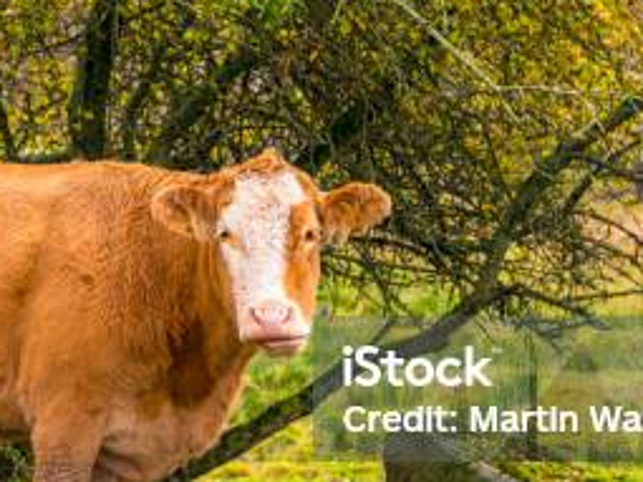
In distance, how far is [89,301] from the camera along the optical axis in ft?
35.6

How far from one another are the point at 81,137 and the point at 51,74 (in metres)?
0.95

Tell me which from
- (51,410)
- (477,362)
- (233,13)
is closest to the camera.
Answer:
(51,410)

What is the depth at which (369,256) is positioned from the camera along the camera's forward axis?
1551cm

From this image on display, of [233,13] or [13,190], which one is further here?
[233,13]

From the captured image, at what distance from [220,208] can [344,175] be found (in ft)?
15.8

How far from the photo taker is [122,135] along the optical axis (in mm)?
15535

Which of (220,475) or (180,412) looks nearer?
(180,412)

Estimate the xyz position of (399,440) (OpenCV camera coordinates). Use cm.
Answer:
(62, 159, 1721)

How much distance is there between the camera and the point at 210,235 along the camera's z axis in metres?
10.4

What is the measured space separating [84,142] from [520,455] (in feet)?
18.7

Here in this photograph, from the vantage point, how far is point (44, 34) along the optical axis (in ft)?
49.6

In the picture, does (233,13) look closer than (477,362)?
Yes

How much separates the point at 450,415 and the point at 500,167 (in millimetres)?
6389

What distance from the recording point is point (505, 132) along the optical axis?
15105 millimetres

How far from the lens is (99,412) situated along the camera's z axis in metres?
10.8

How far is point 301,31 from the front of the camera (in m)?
14.5

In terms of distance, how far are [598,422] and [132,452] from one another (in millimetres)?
11737

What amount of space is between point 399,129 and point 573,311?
6.02 feet

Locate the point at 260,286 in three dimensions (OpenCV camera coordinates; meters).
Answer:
(-0.29, 0.21, 10.10)

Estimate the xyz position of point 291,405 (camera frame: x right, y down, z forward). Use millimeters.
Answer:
(-227, 1224, 16033)

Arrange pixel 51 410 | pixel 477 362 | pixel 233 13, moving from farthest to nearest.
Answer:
pixel 477 362 > pixel 233 13 > pixel 51 410

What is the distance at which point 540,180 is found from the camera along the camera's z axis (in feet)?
48.7
